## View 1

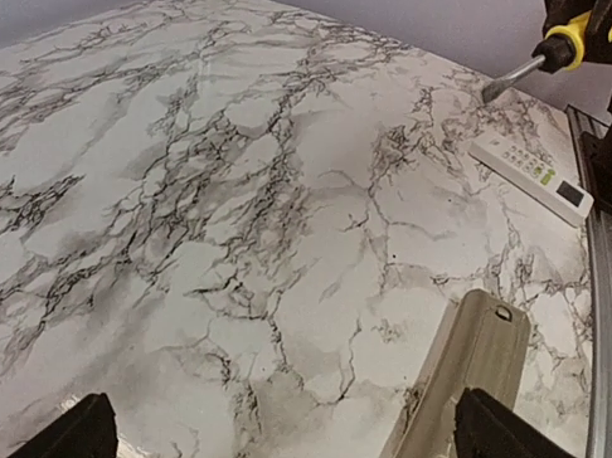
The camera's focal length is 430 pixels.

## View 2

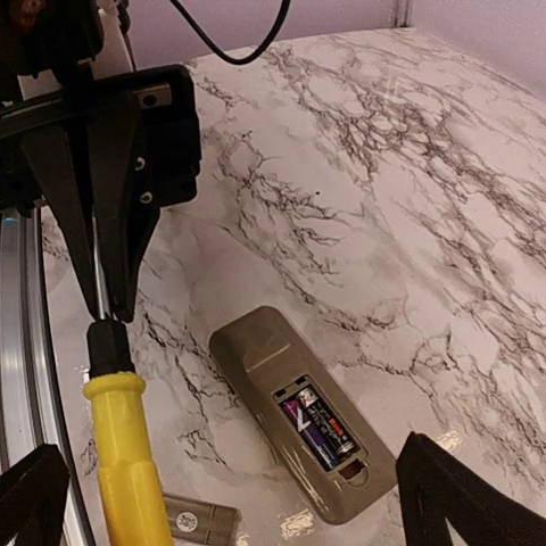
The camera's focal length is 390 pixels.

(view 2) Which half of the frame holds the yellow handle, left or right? left
